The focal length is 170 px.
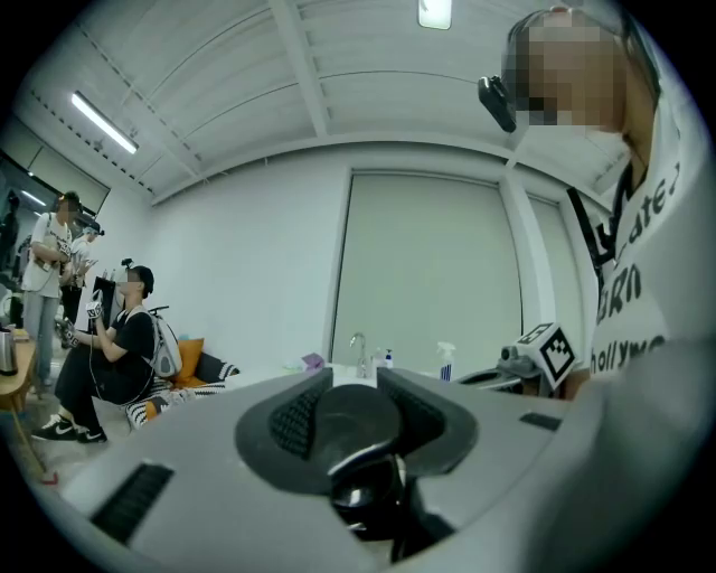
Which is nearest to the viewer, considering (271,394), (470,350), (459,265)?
(271,394)

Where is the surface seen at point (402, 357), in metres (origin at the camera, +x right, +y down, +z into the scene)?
(0.308, 0.495, 1.111)

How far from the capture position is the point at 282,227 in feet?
4.08

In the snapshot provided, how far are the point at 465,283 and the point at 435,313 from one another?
13.82 inches

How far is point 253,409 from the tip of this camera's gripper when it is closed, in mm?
77

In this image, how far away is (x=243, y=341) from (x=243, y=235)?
2.956 feet

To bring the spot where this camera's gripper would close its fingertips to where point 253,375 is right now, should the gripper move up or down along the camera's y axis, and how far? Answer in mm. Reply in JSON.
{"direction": "down", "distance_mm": 350}

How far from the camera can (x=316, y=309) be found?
106.0 centimetres

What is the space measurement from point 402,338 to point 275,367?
835 mm

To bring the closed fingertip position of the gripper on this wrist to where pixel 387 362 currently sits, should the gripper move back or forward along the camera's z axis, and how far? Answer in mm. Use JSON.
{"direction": "forward", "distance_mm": 763}

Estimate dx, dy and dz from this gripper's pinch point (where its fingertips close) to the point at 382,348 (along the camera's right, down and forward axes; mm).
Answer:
(159, 379, 1026)

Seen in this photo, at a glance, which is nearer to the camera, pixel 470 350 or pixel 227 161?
pixel 470 350

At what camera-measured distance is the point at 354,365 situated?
112.7 centimetres

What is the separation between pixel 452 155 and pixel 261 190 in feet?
6.22

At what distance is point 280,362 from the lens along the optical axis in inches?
39.37

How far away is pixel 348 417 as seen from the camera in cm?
6.9

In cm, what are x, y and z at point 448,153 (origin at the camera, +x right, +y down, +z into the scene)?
(86.2, -128.3, 125.4)

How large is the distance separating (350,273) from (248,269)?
0.81 m

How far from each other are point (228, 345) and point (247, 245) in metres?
0.82

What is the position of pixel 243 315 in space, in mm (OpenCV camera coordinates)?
(-856, 208, 1107)

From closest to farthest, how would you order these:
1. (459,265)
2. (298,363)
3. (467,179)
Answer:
1. (298,363)
2. (459,265)
3. (467,179)

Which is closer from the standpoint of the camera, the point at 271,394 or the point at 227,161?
the point at 271,394

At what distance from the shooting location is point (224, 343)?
1074mm

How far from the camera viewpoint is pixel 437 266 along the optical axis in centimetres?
122.4

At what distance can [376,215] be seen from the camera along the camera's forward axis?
1.37m

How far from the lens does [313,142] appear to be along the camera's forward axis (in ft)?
4.27

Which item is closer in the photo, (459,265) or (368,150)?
(459,265)
